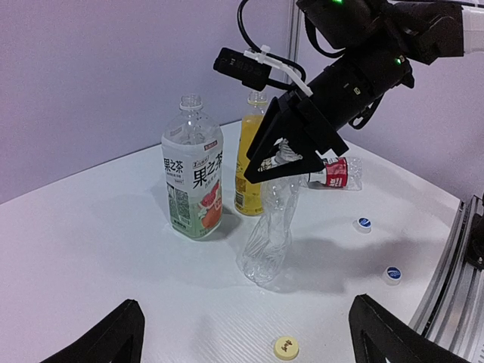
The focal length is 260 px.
<question>Which of the yellow cap located at (286,348) or the white bottle cap located at (392,275) would come nearer the other if slid leftward in the camera's view?</question>
<answer>The white bottle cap.</answer>
<question>To put the white bottle cap located at (392,275) dead centre, is aiming the camera a bit more to the right the correct fix?</question>
<answer>Yes.</answer>
<question>Does the yellow bottle located at (247,192) fall short of being as close to the camera as the yellow cap located at (286,348)?</question>
<answer>Yes.</answer>
